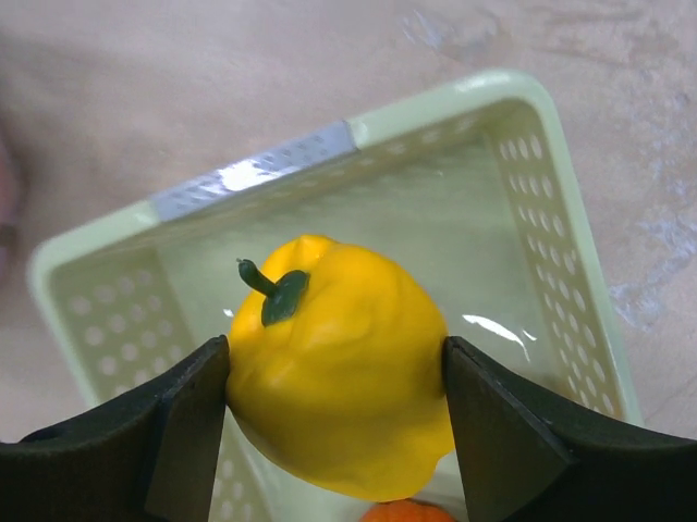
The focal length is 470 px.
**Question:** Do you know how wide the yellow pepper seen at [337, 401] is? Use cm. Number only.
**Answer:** 5.9

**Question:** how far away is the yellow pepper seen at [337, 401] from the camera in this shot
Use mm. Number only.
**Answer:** 123

